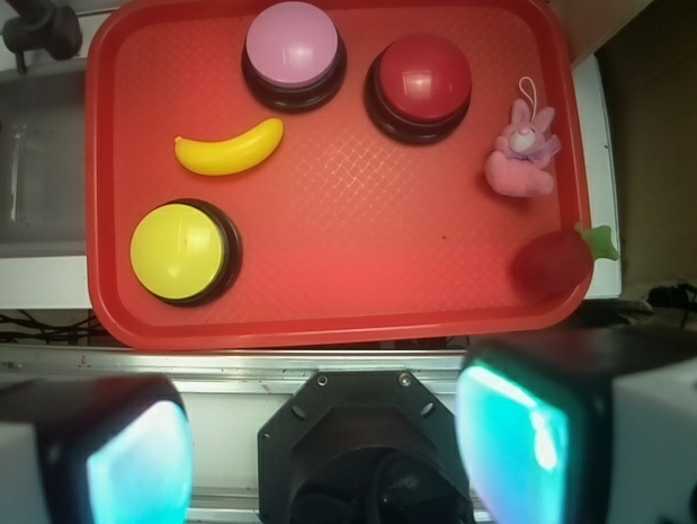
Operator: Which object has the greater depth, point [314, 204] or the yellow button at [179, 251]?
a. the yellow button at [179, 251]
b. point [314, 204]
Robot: b. point [314, 204]
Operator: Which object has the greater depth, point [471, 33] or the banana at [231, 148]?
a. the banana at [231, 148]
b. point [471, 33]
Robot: b. point [471, 33]
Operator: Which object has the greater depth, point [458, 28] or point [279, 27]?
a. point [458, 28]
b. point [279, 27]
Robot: a. point [458, 28]
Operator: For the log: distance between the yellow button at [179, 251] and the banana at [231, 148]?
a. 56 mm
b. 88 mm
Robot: b. 88 mm
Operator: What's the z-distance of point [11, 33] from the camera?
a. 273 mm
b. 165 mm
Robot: a. 273 mm
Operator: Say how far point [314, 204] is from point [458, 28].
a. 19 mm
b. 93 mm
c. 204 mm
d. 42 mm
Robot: c. 204 mm
